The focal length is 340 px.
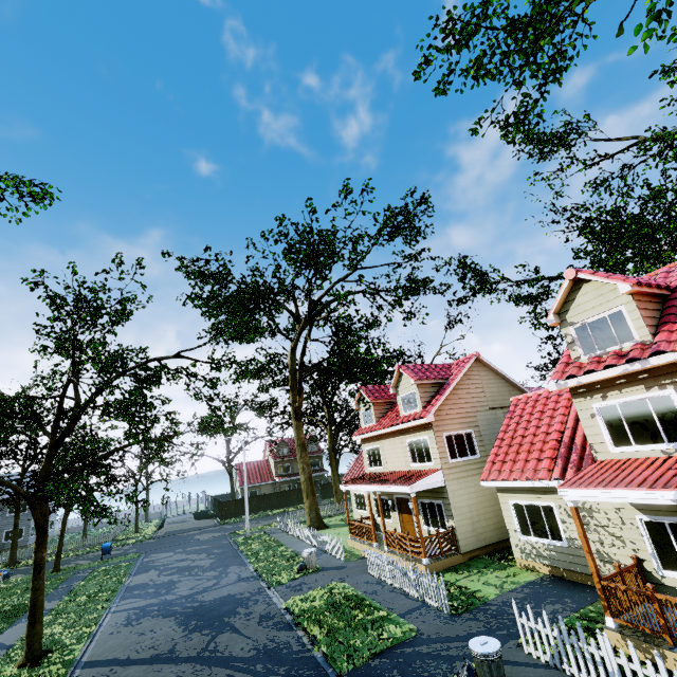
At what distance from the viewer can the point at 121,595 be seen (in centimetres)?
1852

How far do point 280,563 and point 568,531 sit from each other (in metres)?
14.8

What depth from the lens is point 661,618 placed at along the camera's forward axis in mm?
7230

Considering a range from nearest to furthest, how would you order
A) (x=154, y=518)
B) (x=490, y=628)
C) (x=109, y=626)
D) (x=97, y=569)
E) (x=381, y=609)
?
(x=490, y=628)
(x=381, y=609)
(x=109, y=626)
(x=97, y=569)
(x=154, y=518)

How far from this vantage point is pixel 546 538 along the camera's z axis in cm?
1239

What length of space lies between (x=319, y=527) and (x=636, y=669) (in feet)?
77.3

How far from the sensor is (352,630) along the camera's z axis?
10.5 meters

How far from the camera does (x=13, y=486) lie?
40.3 ft

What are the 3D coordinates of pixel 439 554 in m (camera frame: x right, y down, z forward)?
(4.39, 9.39, 14.70)

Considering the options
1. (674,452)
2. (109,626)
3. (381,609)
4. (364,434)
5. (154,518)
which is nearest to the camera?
(674,452)

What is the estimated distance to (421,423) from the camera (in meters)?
17.0

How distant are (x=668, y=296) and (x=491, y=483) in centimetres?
895

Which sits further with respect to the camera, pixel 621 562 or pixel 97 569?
pixel 97 569

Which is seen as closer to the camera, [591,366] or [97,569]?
[591,366]

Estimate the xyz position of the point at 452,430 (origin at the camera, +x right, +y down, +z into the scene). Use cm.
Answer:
(575, 463, 1712)

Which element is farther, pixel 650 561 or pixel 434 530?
pixel 434 530

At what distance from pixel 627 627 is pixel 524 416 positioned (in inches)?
326

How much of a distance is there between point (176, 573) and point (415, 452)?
16.8 m

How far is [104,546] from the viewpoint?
28.7 metres

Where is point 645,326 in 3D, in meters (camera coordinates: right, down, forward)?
(8.16, -0.32, 8.98)

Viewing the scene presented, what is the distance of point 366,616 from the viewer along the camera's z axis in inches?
448

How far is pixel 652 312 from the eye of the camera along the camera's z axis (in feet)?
30.7

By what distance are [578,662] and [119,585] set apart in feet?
78.0
